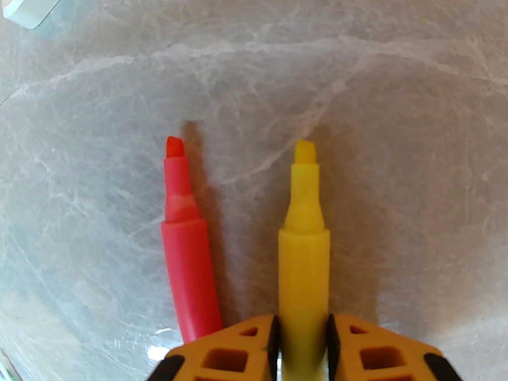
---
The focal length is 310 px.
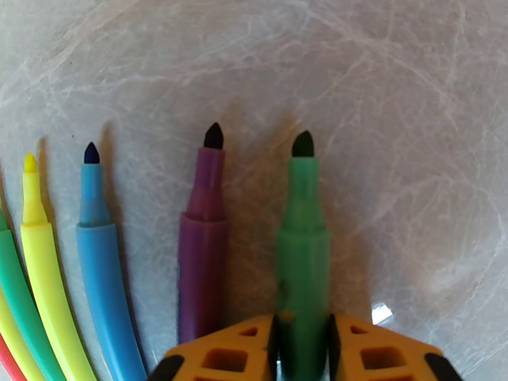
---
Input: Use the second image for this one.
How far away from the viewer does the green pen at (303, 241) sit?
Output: Maybe 0.08 m.
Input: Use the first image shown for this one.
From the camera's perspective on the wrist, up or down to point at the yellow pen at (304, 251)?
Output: Direction: up.
